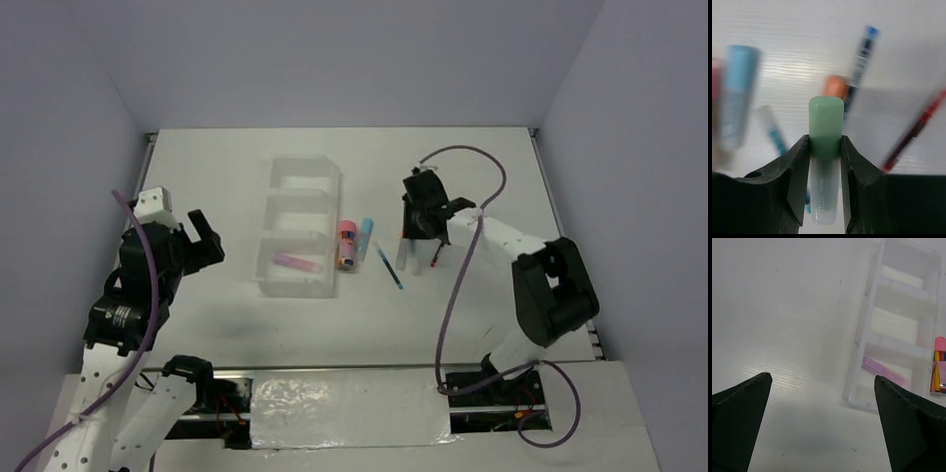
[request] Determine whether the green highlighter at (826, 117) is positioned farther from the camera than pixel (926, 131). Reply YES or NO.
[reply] NO
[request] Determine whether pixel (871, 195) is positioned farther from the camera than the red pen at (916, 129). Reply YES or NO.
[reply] NO
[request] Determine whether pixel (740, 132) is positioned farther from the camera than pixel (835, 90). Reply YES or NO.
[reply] YES
